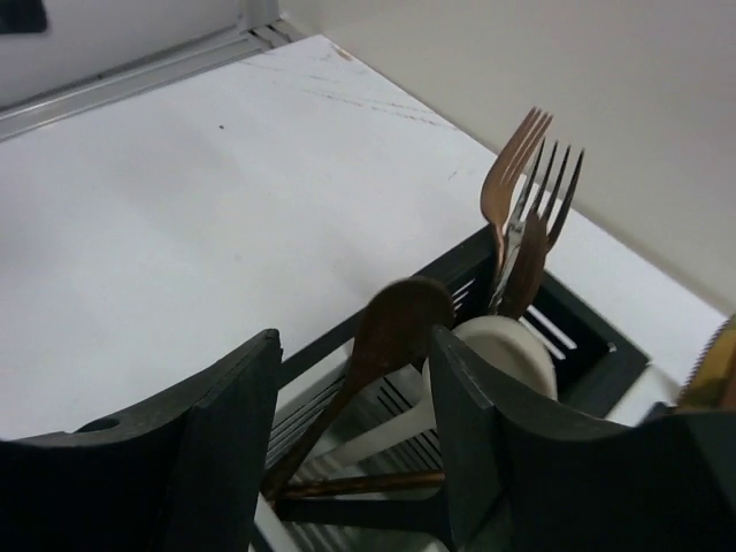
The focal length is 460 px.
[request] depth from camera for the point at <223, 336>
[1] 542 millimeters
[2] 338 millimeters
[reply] 2
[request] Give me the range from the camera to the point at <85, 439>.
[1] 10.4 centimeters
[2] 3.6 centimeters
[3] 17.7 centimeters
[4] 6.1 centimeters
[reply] 4
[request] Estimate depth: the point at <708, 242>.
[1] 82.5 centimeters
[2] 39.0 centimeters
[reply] 2
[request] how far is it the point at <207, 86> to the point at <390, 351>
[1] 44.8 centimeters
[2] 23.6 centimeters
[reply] 1
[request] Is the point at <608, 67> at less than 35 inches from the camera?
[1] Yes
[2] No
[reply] 1
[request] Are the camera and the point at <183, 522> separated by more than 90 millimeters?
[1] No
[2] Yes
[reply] 1
